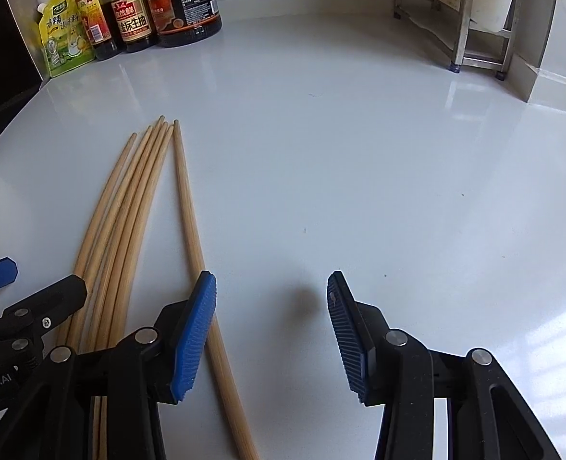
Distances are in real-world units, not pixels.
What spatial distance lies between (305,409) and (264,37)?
1.299 ft

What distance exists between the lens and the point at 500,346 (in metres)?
0.108

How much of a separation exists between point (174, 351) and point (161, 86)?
0.958 feet

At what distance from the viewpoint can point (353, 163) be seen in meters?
0.181

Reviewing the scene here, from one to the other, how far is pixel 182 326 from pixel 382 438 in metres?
0.064

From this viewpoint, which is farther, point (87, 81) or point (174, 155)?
point (87, 81)

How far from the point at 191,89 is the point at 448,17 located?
39.8 centimetres

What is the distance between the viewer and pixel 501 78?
24.4cm

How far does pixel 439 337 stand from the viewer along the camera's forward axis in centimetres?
11.7

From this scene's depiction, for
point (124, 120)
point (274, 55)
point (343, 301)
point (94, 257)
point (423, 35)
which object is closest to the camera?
point (343, 301)

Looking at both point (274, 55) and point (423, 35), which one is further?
point (423, 35)

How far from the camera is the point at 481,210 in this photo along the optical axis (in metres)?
0.153

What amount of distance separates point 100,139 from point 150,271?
0.166 meters

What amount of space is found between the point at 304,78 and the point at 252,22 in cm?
23.2

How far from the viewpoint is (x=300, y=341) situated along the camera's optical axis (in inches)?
4.86

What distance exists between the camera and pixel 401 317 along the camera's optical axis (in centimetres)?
12.5

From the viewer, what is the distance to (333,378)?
0.113 metres

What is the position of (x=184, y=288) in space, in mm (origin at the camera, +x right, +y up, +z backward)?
(-49, -30, -142)

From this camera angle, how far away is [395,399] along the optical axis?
57 mm

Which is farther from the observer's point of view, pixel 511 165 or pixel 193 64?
pixel 193 64

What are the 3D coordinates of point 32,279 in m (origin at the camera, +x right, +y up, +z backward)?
(-0.171, -0.037, -0.147)

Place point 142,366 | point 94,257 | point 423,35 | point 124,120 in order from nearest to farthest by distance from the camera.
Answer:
point 142,366, point 94,257, point 124,120, point 423,35

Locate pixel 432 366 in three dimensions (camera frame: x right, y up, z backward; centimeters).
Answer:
(4.0, -3.7, -6.6)
